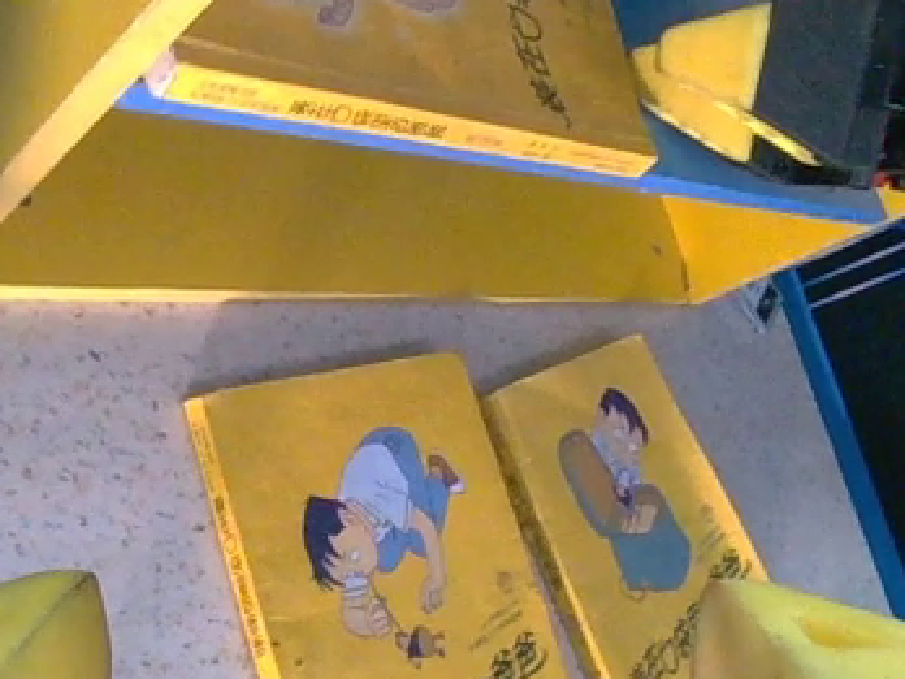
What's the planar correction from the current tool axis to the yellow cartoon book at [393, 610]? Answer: left by 0.2 cm and down by 23.2 cm
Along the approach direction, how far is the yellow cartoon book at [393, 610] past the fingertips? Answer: 22.6 cm
